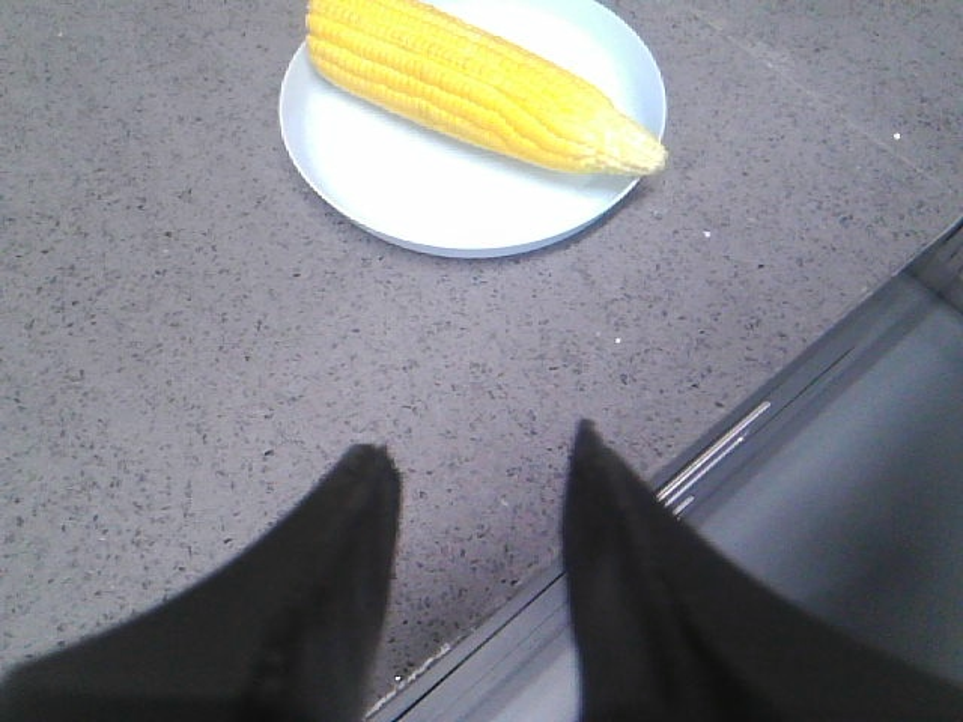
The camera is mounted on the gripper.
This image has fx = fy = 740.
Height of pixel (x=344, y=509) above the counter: 0.178 m.
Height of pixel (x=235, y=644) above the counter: 0.201 m.
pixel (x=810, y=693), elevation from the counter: 0.203 m.
